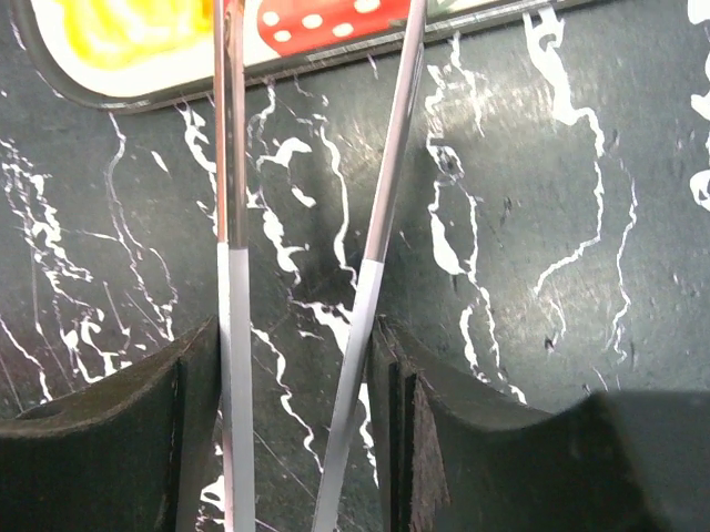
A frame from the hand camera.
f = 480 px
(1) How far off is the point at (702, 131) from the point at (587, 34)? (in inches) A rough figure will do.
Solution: 2 in
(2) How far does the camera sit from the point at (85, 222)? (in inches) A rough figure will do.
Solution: 9 in
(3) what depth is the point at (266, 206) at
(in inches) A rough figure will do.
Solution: 8 in
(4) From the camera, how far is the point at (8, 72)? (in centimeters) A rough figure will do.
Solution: 21 cm
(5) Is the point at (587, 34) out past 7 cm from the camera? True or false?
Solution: True
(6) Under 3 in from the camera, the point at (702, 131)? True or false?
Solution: False
